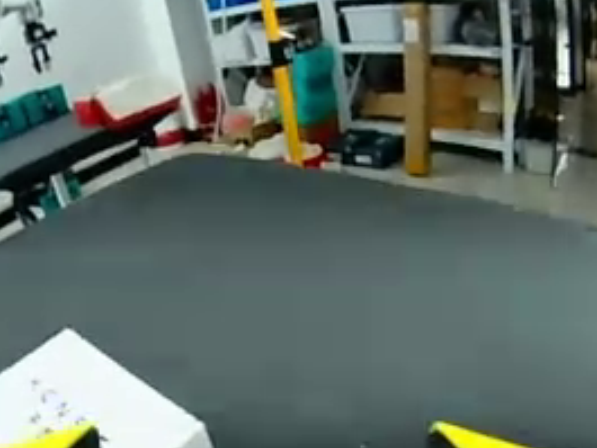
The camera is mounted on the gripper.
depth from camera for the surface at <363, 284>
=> Roughly 50.0 cm
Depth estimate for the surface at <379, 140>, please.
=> Roughly 289.1 cm
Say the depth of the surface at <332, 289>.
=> Roughly 49.8 cm
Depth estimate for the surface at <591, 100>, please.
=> Roughly 379.8 cm
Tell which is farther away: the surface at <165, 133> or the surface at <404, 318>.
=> The surface at <165, 133>
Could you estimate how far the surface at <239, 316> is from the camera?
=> Roughly 47.7 cm
